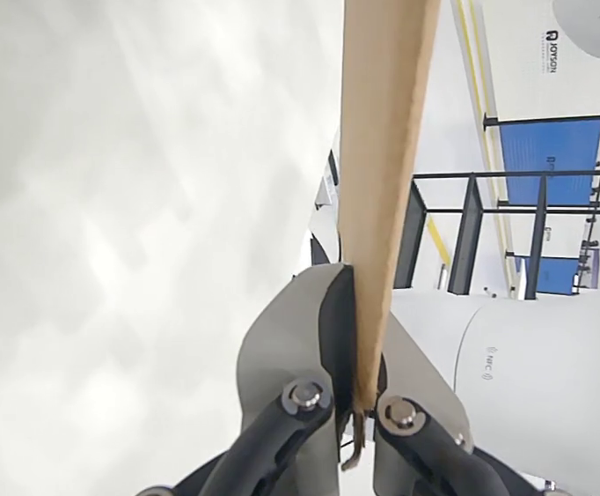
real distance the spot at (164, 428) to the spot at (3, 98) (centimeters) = 22.9
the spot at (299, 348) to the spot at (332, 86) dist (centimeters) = 47.7
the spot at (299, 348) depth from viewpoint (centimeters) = 10.3
